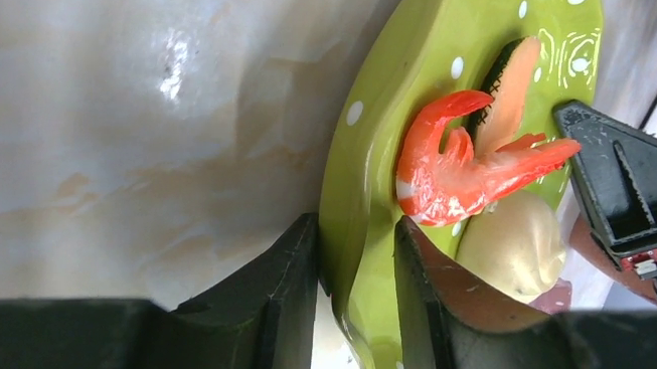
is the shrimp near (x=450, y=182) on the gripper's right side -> Yes.
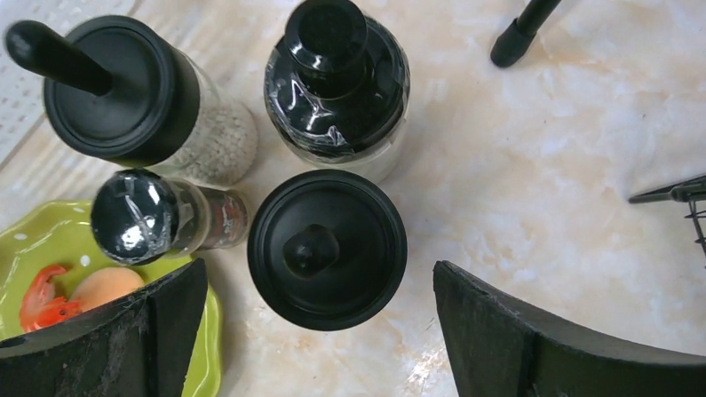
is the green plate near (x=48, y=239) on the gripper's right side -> No.
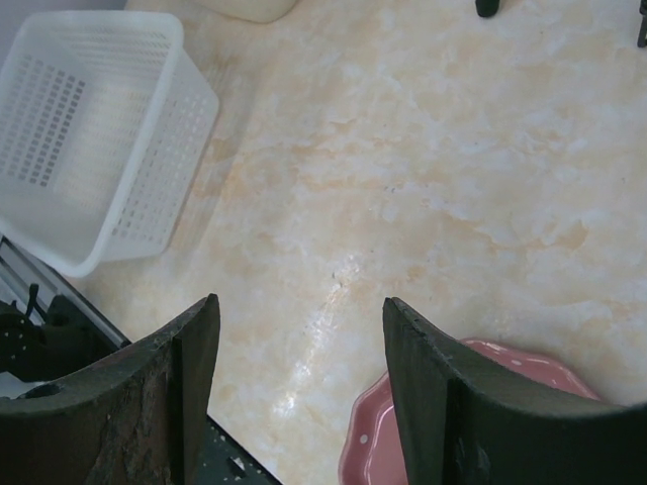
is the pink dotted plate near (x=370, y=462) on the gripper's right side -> Yes.
